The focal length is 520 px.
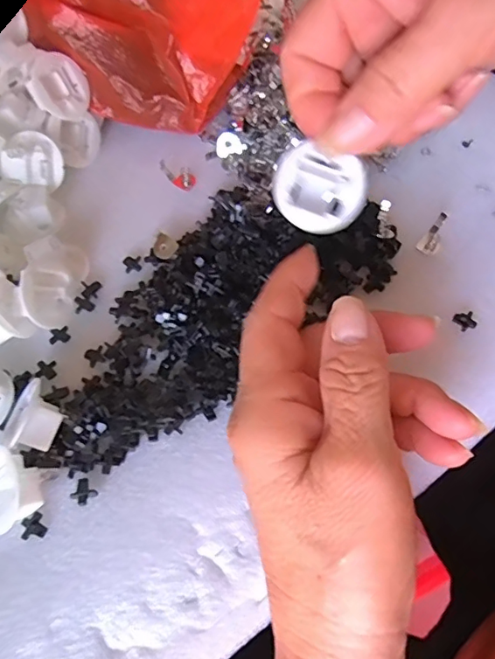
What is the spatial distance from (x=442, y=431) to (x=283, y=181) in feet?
0.361

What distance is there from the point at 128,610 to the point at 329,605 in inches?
3.53

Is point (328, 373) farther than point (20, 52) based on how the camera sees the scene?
No

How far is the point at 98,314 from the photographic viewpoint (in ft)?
0.827

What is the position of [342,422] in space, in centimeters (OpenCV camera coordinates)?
(2.9, 2.9, 16.0)

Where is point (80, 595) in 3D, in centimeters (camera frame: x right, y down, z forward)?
(-6.5, 10.3, 20.1)

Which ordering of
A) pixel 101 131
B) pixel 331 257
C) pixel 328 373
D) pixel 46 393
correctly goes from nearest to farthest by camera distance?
pixel 328 373 → pixel 46 393 → pixel 331 257 → pixel 101 131

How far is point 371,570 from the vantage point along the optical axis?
0.484 feet

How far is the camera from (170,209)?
0.939 feet

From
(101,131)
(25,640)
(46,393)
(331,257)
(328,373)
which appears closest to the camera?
(328,373)

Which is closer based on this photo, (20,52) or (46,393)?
(46,393)

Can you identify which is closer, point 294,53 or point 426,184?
point 294,53

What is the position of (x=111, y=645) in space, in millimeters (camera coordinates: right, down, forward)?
(-51, 120, 195)

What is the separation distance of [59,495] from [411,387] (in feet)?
0.491

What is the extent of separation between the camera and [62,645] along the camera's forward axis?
194 mm

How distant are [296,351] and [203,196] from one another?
0.134m

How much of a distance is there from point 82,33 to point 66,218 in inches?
3.69

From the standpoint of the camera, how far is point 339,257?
0.857ft

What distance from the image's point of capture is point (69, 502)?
0.707ft

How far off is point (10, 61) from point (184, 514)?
238mm

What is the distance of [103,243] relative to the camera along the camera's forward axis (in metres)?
0.276

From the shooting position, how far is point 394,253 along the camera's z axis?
10.37 inches

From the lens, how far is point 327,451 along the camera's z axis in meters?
0.158
